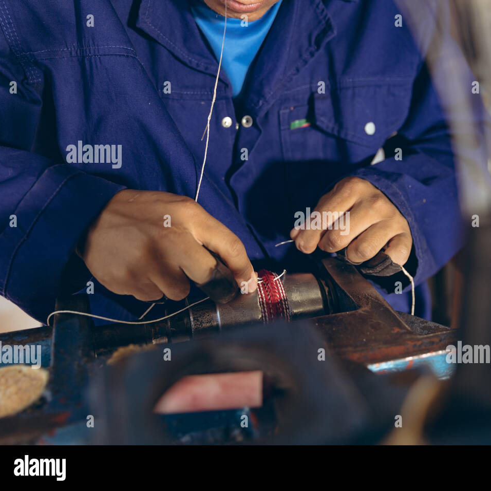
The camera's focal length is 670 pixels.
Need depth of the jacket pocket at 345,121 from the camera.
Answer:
24.7 in
